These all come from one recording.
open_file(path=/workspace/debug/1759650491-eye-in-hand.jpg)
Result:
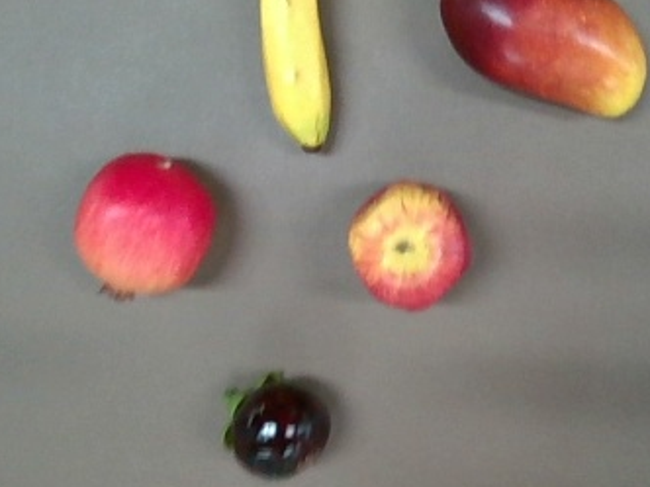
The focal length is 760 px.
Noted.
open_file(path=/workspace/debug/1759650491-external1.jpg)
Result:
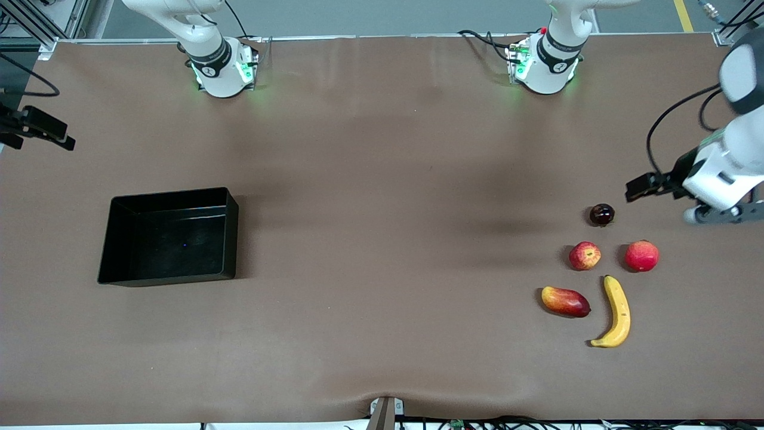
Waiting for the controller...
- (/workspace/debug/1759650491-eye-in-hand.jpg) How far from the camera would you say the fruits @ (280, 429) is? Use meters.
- 0.448 meters.
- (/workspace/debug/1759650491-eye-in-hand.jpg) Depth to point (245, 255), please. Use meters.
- 0.489 meters.
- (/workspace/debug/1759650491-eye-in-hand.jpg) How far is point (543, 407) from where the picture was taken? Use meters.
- 0.468 meters.
